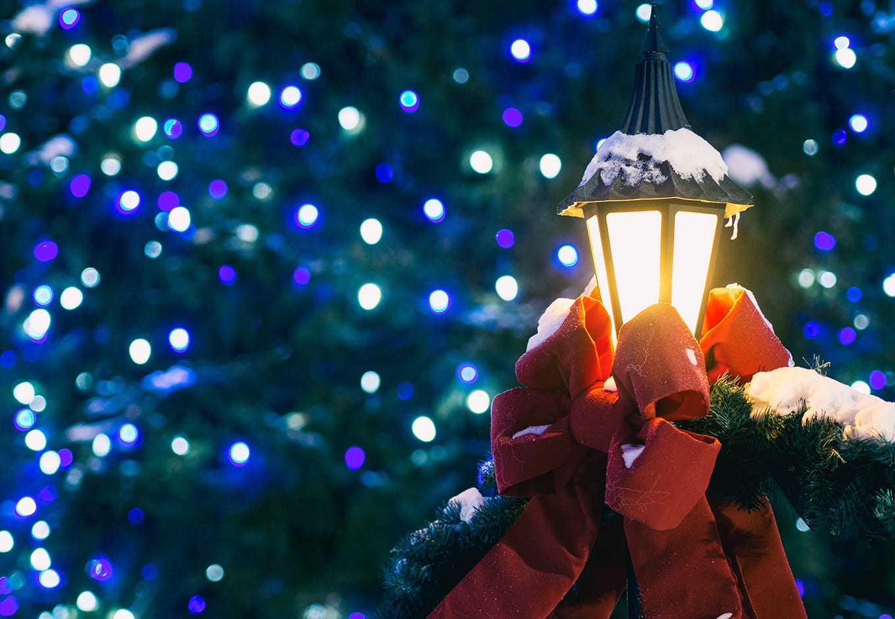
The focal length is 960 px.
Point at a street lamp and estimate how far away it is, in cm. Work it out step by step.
Location: (656, 201)
Edges: (613, 343), (653, 4)
Size in pixels = sqrt((653 - 613)^2 + (343 - 4)^2) = 341 px
Actual size ≈ 37.0 cm
Distance from the camera = focal length * actual size / size in pixels = 960 * 37.0 / 341 = 104.2 cm
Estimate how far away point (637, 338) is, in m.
0.917
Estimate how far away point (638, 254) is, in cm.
104.1
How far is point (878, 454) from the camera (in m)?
0.853
